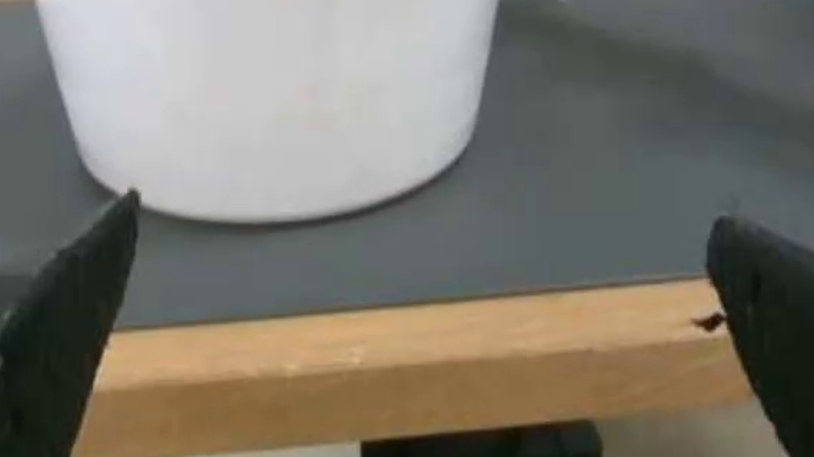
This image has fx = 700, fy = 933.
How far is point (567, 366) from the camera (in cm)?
24.1
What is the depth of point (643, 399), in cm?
24.9
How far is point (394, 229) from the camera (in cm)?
28.6
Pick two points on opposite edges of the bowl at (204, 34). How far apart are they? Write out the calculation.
Physical size ≈ 18.6 cm
Opposite edges: (45, 37), (493, 30)
Size in pixels = √((493 − 45)² + (37 − 30)²) = 448 px
